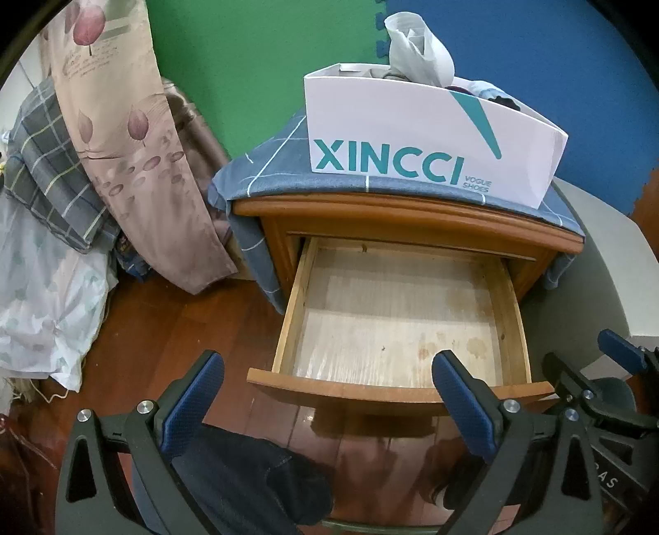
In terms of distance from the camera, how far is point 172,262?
62.9cm

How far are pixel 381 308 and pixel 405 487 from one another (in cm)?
44.2

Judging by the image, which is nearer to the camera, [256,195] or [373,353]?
[256,195]

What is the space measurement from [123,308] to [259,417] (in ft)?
2.328

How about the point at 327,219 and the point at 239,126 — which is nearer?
the point at 327,219

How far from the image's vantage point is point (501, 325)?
365 millimetres

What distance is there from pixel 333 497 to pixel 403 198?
23.92 inches

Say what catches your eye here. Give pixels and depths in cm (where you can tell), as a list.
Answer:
- white XINCCI box (412, 136): 21.7 cm
- blue checked cloth (268, 177): 26.7 cm
- white plastic bag (416, 54)
- nightstand (404, 224)

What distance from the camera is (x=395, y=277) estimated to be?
45.9 centimetres

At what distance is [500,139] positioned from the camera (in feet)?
0.607

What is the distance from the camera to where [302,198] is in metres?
0.261

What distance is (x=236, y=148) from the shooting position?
0.635 m

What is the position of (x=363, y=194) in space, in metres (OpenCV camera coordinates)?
(0.036, -0.089, 0.251)

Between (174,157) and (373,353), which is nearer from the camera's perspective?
(373,353)

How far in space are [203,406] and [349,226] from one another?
0.891ft

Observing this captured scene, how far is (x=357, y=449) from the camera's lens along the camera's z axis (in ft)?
1.618

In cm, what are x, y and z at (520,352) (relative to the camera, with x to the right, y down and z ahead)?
(28.9, 10.9, 29.0)

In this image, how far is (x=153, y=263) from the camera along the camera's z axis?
23.48 inches
